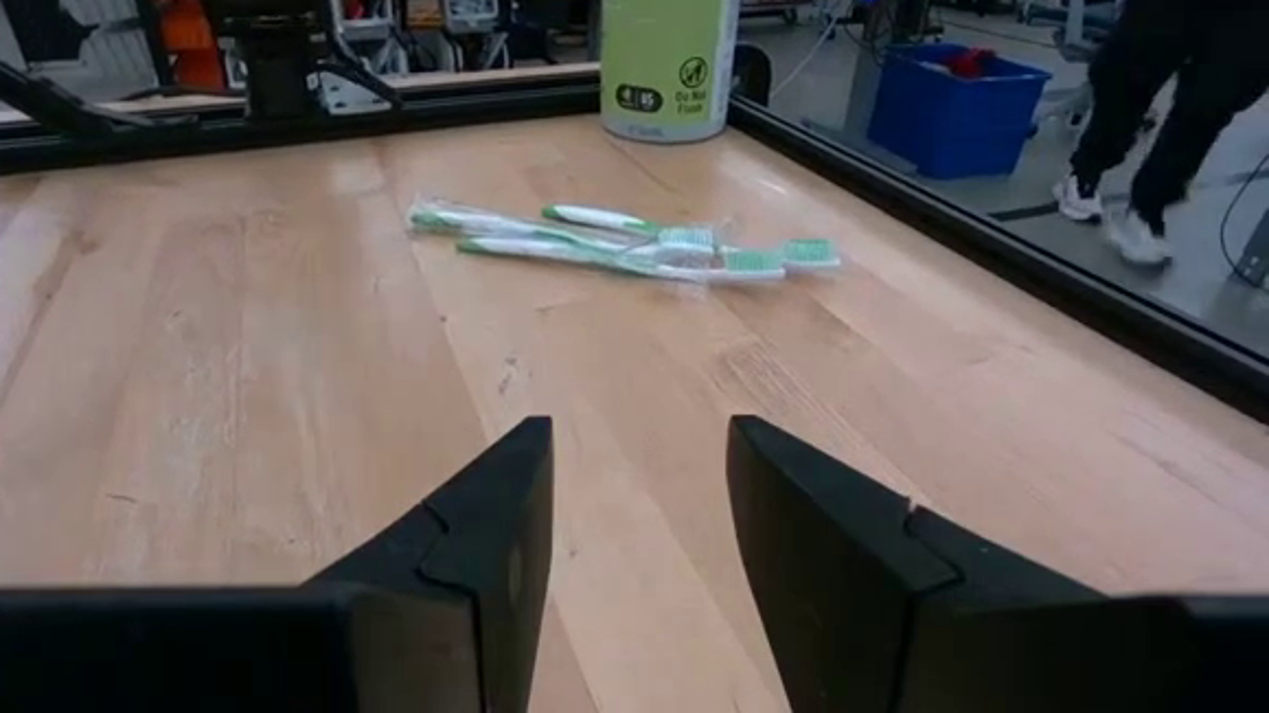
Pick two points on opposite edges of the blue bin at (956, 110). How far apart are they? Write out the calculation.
True size ~ 57.1 cm
Edges: (876, 88), (1029, 137)
Apparent size = sqrt((1029 - 876)**2 + (137 - 88)**2) = 161 px
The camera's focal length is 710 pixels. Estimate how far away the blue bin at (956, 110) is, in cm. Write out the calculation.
Depth = focal length * true size / apparent size = 710 * 57.1 / 161 = 251.8 cm
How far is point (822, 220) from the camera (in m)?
0.452
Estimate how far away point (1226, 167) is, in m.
2.778
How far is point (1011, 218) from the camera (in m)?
2.364
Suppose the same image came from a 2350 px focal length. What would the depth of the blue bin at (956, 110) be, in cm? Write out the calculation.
Depth = focal length * true size / apparent size = 2350 * 57.1 / 161 = 833.4 cm
